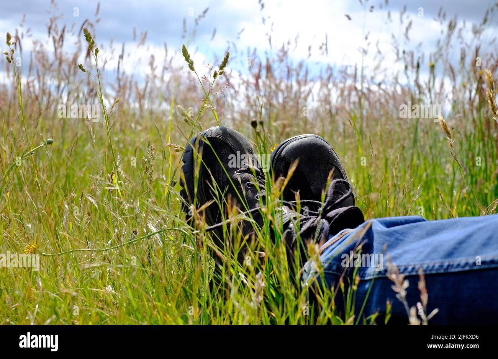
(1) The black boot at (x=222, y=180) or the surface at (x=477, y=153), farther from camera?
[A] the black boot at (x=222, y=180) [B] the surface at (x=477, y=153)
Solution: [B] the surface at (x=477, y=153)
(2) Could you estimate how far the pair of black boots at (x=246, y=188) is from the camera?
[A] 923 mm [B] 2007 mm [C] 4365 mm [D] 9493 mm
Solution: [A] 923 mm
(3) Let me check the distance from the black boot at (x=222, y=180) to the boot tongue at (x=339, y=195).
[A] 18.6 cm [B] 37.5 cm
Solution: [A] 18.6 cm
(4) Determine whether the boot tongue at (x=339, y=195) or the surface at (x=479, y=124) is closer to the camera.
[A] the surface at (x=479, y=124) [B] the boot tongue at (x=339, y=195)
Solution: [B] the boot tongue at (x=339, y=195)
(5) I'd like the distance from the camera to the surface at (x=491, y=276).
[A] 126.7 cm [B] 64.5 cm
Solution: [B] 64.5 cm
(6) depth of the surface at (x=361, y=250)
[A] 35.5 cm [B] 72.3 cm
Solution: [B] 72.3 cm
